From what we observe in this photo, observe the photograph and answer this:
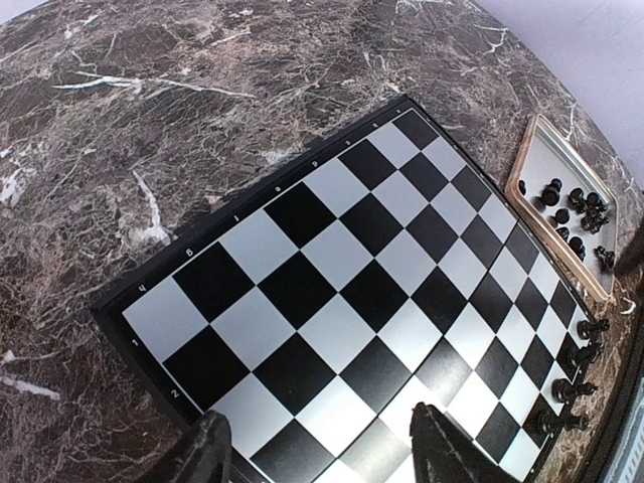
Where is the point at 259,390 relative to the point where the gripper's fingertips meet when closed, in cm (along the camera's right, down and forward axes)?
(-2.9, 1.9, 6.6)

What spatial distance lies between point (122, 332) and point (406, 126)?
0.778 feet

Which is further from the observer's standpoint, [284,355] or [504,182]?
[504,182]

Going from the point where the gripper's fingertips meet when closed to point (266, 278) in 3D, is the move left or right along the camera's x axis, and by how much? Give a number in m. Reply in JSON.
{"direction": "left", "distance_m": 0.027}

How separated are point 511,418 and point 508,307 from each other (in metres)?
0.078

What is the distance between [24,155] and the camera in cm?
18.0

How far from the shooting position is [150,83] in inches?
8.95

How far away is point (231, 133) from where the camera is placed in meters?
0.228

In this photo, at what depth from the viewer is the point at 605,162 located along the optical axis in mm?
387

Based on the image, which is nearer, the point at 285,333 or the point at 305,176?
the point at 285,333

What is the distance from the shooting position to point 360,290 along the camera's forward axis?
0.191m

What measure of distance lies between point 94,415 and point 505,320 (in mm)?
262

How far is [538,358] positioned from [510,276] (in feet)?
0.218

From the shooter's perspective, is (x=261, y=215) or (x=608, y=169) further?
(x=608, y=169)

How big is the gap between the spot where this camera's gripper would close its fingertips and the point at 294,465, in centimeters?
8.1

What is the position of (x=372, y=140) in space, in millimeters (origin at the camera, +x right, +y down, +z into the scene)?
(42, -73, 235)

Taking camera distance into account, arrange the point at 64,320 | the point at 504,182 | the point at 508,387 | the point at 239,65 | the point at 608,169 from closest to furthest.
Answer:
the point at 64,320, the point at 508,387, the point at 239,65, the point at 504,182, the point at 608,169

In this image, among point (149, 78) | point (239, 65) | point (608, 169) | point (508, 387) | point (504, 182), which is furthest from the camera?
point (608, 169)

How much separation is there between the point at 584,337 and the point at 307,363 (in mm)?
240

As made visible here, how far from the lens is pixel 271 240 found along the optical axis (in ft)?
0.619

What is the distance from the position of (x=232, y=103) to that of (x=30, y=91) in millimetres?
178

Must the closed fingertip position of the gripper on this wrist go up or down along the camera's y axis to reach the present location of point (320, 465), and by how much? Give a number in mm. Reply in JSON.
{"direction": "down", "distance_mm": 59}

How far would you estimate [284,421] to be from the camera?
0.155m

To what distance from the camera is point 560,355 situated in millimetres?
214

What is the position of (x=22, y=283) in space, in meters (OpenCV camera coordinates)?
(-0.174, 0.024, 0.155)

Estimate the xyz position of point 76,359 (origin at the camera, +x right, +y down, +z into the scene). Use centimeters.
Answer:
(-13.0, 6.4, 15.1)

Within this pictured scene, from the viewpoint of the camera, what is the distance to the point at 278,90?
25.4 cm
